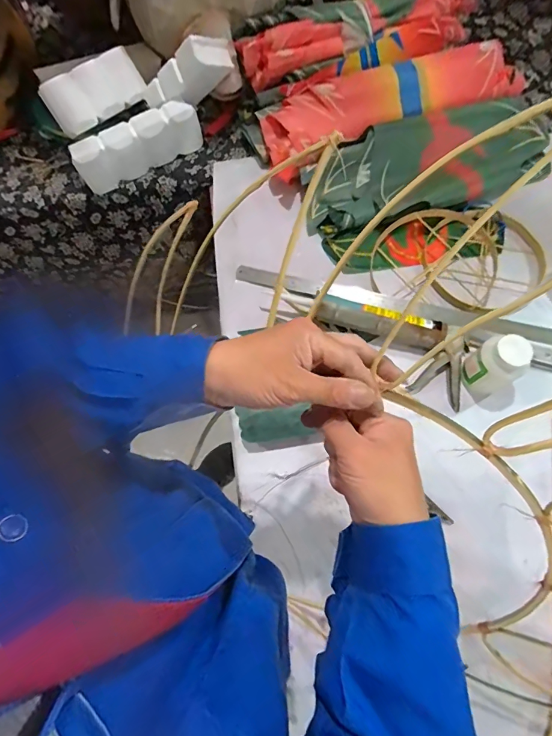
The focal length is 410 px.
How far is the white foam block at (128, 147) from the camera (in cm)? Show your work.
Edge pixels: (78, 173), (198, 116)
Actual size: about 29.1 cm
Apparent size = sqrt((198 - 78)^2 + (173 - 116)^2) = 133 px
Depth = focal length * actual size / apparent size = 410 * 29.1 / 133 = 89.7 cm
